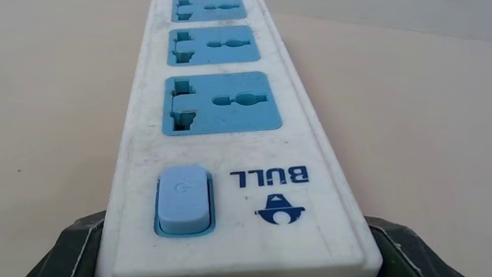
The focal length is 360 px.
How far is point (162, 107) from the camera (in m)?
0.11
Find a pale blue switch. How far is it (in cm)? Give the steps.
Pixel: (183, 196)
Edges: (158, 200), (209, 200)
Apparent size = 209 − 158 = 51 px
Actual size ≈ 1.0 cm
Depth = focal length × actual size ÷ apparent size = 360 × 1.0 ÷ 51 = 7.1 cm
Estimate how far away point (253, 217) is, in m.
0.08
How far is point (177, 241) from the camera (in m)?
0.07
